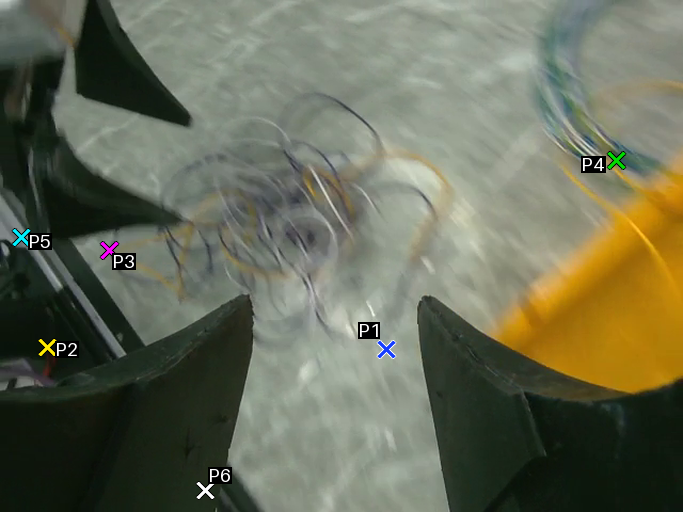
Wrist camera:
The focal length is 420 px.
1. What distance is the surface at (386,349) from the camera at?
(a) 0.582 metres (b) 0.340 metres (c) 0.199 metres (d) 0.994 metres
b
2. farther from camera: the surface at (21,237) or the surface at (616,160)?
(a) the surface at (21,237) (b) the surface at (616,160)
a
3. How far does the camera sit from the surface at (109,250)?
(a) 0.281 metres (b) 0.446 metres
b
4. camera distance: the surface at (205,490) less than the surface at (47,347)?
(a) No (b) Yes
b
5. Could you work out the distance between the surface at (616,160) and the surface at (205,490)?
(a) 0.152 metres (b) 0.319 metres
b
